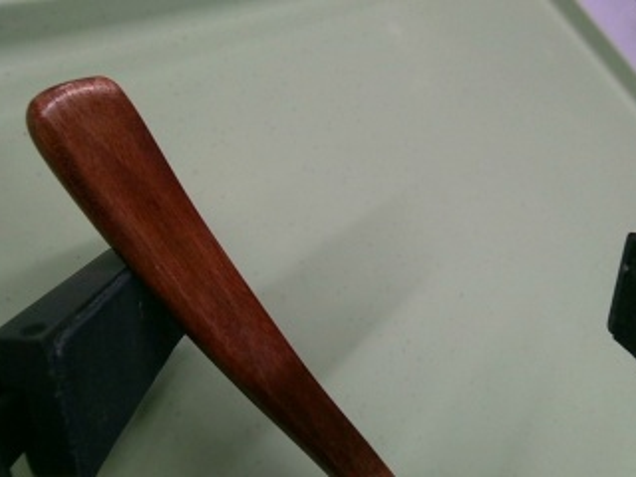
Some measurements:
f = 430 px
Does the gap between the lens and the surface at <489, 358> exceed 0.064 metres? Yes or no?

Yes.

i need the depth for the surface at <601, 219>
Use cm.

About 20.5 centimetres from the camera.

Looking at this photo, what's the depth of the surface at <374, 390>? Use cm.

11.8 centimetres.

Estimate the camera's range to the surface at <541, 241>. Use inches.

I'd estimate 7.0 inches.

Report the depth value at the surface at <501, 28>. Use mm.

It's about 241 millimetres away.

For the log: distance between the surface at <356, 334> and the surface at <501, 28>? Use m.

Somewhere around 0.213 metres.

